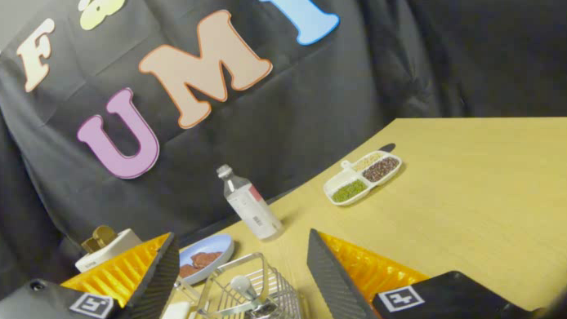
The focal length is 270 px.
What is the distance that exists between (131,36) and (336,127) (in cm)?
79.5

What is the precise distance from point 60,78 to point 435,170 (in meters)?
1.242

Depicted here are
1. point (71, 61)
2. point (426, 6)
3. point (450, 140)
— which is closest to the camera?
point (450, 140)

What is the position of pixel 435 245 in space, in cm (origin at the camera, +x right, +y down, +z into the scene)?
(17.3, 11.3, 25.0)

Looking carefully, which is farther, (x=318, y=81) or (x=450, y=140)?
(x=318, y=81)

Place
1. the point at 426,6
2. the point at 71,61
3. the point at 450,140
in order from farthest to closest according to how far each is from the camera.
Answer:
1. the point at 71,61
2. the point at 426,6
3. the point at 450,140

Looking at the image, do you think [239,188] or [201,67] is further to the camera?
[201,67]

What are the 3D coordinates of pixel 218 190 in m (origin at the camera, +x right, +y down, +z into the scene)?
(-0.211, 0.120, 0.860)

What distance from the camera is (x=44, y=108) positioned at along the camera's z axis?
742 millimetres

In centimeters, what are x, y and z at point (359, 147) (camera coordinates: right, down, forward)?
(20.8, -3.5, 71.5)

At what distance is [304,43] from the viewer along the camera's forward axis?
750 millimetres

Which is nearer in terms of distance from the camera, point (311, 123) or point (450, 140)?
point (450, 140)

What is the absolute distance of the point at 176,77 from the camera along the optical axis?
2.529 ft

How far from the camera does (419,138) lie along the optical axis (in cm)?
53.0

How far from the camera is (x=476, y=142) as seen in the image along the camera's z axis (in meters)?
0.372

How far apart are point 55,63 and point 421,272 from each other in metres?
1.315

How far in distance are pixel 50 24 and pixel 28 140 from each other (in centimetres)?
62.8

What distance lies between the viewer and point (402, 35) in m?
0.717

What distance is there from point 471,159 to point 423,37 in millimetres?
589

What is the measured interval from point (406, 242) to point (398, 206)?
91mm

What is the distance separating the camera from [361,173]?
1.701 feet

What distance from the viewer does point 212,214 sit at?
880 millimetres

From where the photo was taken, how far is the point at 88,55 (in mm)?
741
